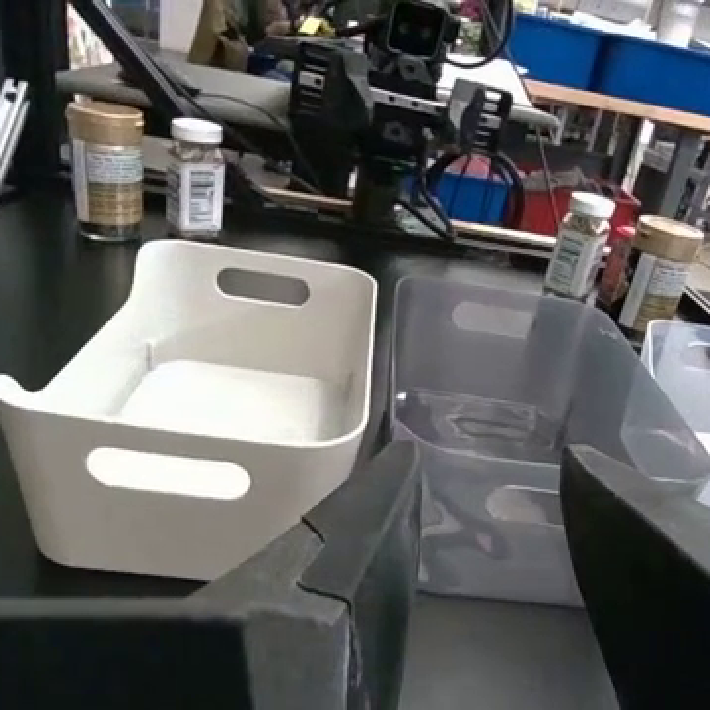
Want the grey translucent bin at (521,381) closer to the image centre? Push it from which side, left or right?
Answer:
right
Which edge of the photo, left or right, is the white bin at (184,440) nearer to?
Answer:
left
